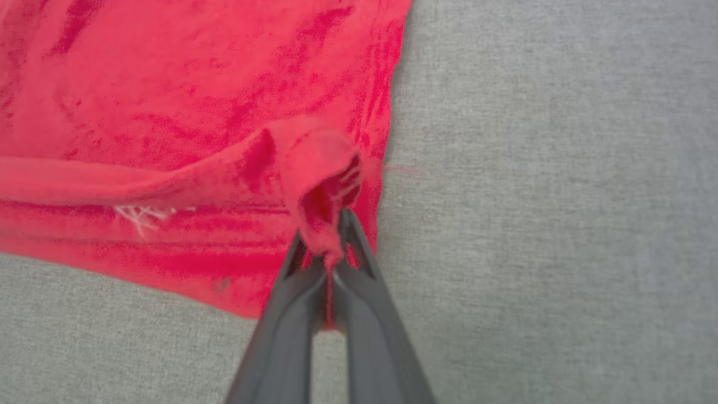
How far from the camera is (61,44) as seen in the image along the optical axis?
22.6 cm

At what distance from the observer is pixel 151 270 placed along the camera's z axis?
0.176m

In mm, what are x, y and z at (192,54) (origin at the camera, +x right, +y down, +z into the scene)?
(-99, -88, 215)

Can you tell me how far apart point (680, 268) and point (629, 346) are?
0.126ft

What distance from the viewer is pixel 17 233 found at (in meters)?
0.186

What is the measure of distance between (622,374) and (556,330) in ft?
0.089

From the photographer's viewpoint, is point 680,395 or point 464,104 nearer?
point 680,395

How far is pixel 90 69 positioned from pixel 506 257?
25.8 centimetres

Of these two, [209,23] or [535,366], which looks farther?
[209,23]

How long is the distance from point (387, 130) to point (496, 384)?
11.6cm

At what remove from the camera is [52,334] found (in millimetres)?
172

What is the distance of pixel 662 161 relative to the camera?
173mm

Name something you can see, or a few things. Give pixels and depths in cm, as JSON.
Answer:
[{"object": "garment", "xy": [306, 66], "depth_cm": 20.3}]

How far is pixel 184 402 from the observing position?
0.521ft

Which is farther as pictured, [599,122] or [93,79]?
[93,79]

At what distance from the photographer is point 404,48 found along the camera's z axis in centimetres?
20.3

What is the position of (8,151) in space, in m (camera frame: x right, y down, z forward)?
(-0.206, -0.030, 0.201)

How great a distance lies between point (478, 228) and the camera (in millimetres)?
170
